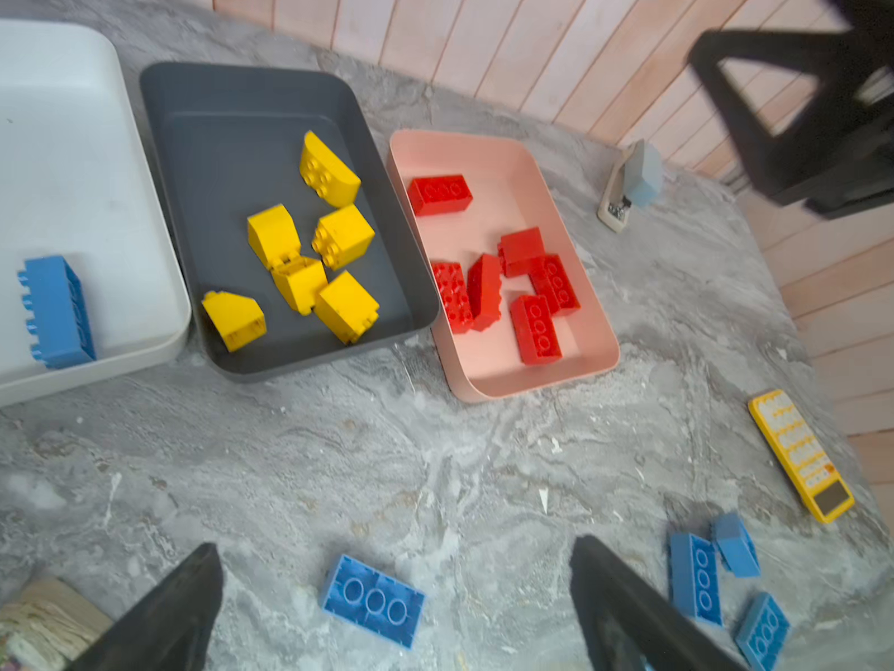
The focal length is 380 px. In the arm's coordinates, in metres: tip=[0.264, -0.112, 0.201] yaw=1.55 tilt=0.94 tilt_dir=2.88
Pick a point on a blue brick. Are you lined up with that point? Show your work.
Blue brick: at (364, 597)
Spot straight below the gripper: (303, 546)
Gap right in the image: about 0.040 m
Gap up in the image: about -0.027 m
Image right, in the arm's axes = (cos(yaw), sin(yaw)) = (cos(1.55), sin(1.55)) = (0.021, 1.000)
Image up, in the arm's axes = (-sin(yaw), cos(yaw)) = (-1.000, 0.021)
Move = gap right * image right + gap up * image up = 0.040 * (0.021, 1.000) + (-0.027) * (-1.000, 0.021) = (0.028, 0.039) m
New position = tip + move = (0.264, -0.112) + (0.028, 0.039) = (0.292, -0.073) m
Distance to move = sqrt(0.028^2 + 0.039^2) = 0.048 m
Lined up (within 0.02 m)? 0.048 >= 0.02, so no
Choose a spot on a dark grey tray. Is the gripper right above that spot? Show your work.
Dark grey tray: at (230, 117)
Spot straight below the gripper: (303, 546)
Gap right in the image: about -0.105 m
Gap up in the image: about 0.352 m
Image right, in the arm's axes = (cos(yaw), sin(yaw)) = (cos(1.55), sin(1.55)) = (0.021, 1.000)
Image up, in the arm's axes = (-sin(yaw), cos(yaw)) = (-1.000, 0.021)
Move = gap right * image right + gap up * image up = -0.105 * (0.021, 1.000) + 0.352 * (-1.000, 0.021) = (-0.354, -0.098) m
New position = tip + move = (0.264, -0.112) + (-0.354, -0.098) = (-0.090, -0.210) m
Distance to move = sqrt((-0.354)^2 + (-0.098)^2) = 0.367 m
Lined up (within 0.02 m)? 0.367 >= 0.02, so no
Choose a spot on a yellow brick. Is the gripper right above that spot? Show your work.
Yellow brick: at (331, 178)
Spot straight below the gripper: (303, 546)
Gap right in the image: about -0.008 m (as if seen from straight overhead; perspective puts the point's pixel right of the landing spot)
Gap up in the image: about 0.283 m
Image right, in the arm's axes = (cos(yaw), sin(yaw)) = (cos(1.55), sin(1.55)) = (0.021, 1.000)
Image up, in the arm's axes = (-sin(yaw), cos(yaw)) = (-1.000, 0.021)
Move = gap right * image right + gap up * image up = -0.008 * (0.021, 1.000) + 0.283 * (-1.000, 0.021) = (-0.283, -0.002) m
New position = tip + move = (0.264, -0.112) + (-0.283, -0.002) = (-0.019, -0.114) m
Distance to move = sqrt((-0.283)^2 + (-0.002)^2) = 0.283 m
Lined up (within 0.02 m)? 0.283 >= 0.02, so no
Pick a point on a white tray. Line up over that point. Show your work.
White tray: at (10, 173)
Spot straight below the gripper: (303, 546)
Gap right in the image: about -0.239 m
Gap up in the image: about 0.237 m
Image right, in the arm's axes = (cos(yaw), sin(yaw)) = (cos(1.55), sin(1.55)) = (0.021, 1.000)
Image up, in the arm's axes = (-sin(yaw), cos(yaw)) = (-1.000, 0.021)
Move = gap right * image right + gap up * image up = -0.239 * (0.021, 1.000) + 0.237 * (-1.000, 0.021) = (-0.242, -0.234) m
New position = tip + move = (0.264, -0.112) + (-0.242, -0.234) = (0.022, -0.346) m
Distance to move = sqrt((-0.242)^2 + (-0.234)^2) = 0.337 m
Already lined up (within 0.02 m)? 0.337 >= 0.02, so no
